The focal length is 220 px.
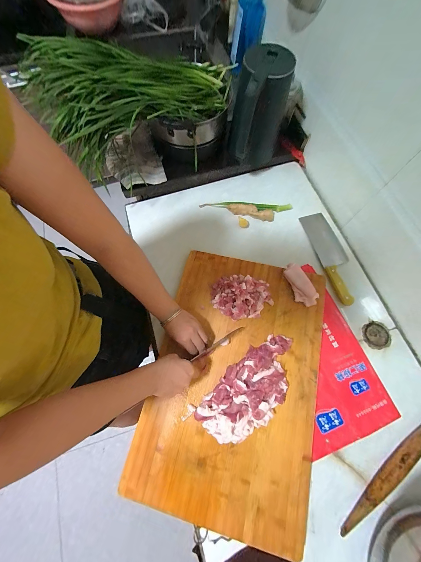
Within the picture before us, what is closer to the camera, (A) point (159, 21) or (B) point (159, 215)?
(B) point (159, 215)

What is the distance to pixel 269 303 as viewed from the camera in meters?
0.54

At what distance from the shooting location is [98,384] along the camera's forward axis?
1.109 feet

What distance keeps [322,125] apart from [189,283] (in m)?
0.61

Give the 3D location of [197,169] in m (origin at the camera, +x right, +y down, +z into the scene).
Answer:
(-0.041, -0.345, 0.669)

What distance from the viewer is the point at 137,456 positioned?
0.46 m

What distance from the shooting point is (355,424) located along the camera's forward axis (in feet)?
1.57

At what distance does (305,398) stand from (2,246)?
0.57m

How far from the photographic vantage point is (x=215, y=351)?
522 mm

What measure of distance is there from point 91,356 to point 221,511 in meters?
0.39

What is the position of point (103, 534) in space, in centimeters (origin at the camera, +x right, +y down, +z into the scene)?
(-50.0, 118.0, 100.4)

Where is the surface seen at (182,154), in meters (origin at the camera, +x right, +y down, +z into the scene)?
(-0.084, -0.374, 0.634)

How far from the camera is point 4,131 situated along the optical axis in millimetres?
185

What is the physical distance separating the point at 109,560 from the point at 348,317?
1465 millimetres

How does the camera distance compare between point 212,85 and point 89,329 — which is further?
point 212,85

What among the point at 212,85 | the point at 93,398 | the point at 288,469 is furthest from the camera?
the point at 212,85

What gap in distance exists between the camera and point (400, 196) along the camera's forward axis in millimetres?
487

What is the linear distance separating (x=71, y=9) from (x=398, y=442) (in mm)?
1769

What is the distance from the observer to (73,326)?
1.184ft

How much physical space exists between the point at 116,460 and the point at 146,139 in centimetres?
138.1

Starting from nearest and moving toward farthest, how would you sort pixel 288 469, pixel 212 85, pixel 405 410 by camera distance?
pixel 288 469
pixel 405 410
pixel 212 85

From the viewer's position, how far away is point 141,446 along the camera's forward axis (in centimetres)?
47.0

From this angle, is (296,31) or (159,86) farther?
(296,31)
